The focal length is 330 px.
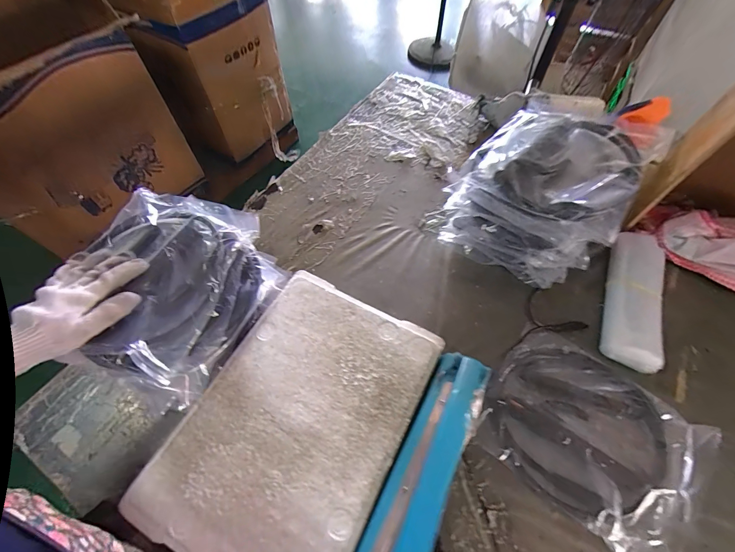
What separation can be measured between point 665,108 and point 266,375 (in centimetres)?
85.2

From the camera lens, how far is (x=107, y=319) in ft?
1.38

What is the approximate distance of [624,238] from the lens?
2.134 ft

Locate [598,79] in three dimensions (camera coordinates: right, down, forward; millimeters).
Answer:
(1061, -902, 1527)

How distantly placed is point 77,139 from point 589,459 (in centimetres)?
167.3

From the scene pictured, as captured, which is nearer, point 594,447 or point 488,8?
point 594,447

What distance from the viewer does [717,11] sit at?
33.66 inches

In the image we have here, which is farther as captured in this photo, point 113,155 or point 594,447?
point 113,155

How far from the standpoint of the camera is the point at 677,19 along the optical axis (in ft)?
3.84

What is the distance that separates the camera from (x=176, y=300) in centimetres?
48.2

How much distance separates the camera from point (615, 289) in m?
0.60

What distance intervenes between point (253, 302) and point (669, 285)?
0.78 meters

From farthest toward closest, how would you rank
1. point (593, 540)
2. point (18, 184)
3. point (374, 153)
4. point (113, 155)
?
point (113, 155) → point (18, 184) → point (374, 153) → point (593, 540)

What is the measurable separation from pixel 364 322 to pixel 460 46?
1.33 meters

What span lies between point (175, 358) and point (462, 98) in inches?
36.19

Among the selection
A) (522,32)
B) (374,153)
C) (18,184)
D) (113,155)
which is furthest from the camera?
(522,32)

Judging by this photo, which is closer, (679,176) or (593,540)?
(593,540)

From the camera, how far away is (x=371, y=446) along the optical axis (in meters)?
0.46

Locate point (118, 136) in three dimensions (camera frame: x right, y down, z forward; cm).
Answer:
(-92.9, -52.1, 124.3)

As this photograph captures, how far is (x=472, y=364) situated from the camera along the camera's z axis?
46.8 centimetres

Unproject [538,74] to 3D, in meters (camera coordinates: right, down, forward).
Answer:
(0.541, -0.636, 1.050)

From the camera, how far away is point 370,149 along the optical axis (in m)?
0.85

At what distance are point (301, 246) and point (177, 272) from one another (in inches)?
9.98
